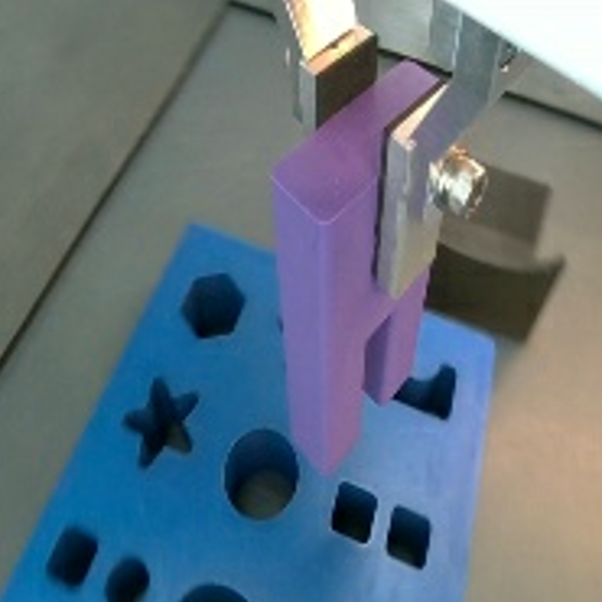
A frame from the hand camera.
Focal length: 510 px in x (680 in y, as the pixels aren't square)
what is distance of point x=340, y=375 to the camera
Measure in centimeters. A rough figure will do. Reply in plain English.
Answer:
Point x=340, y=375 sits 17 centimeters from the camera.
How far away does point x=284, y=265 sit from the point where this was shot, in centimeters? A rough figure will do. Reply in plain English.
Answer:
Point x=284, y=265 sits 15 centimeters from the camera.
Depth estimate for point x=310, y=597, please. Measure in centimeters. A rough figure will do. Reply in plain English.
Answer:
From the viewpoint of this photo, point x=310, y=597 is 26 centimeters away.
What is the distance between the camera and point x=307, y=34, in centimeters? A rough figure will do. Reply in plain English.
Answer:
The depth of point x=307, y=34 is 13 centimeters.
Of point x=261, y=161 and point x=333, y=398, which one is farther from the camera? Reply in plain English.
Answer:
Between point x=333, y=398 and point x=261, y=161, the one lying at greater depth is point x=261, y=161.
Depth of point x=248, y=76 from the viewer, in centimeters? A rough figure will do. Reply in plain English.
Answer:
Point x=248, y=76 appears at a camera distance of 53 centimeters.
